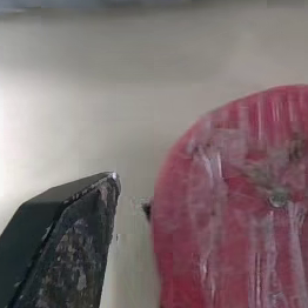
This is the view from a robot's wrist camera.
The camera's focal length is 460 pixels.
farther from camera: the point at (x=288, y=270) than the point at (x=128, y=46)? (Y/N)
N.

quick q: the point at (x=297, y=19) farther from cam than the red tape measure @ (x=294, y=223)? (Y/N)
Y.

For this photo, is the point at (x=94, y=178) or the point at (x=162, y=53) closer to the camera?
point at (x=94, y=178)

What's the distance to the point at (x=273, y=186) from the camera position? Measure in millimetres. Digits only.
89

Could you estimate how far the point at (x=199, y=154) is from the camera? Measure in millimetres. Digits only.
97

